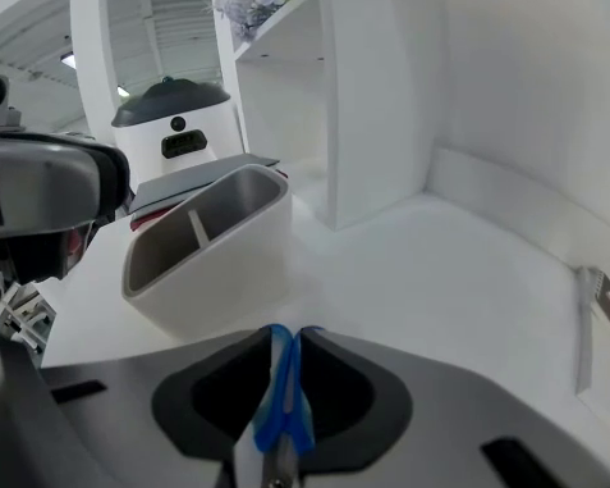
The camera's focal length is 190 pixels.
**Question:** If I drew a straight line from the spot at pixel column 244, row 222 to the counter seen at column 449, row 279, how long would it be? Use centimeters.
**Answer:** Approximately 18.9cm

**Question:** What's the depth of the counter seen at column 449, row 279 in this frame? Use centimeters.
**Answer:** Approximately 16.5cm

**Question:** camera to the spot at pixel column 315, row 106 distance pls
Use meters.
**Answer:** Approximately 0.398m

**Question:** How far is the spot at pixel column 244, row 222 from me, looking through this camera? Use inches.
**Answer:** Approximately 4.1in

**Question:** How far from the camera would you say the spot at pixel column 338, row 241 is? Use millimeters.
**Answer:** Approximately 218mm

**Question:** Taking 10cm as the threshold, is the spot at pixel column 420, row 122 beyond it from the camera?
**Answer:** Yes

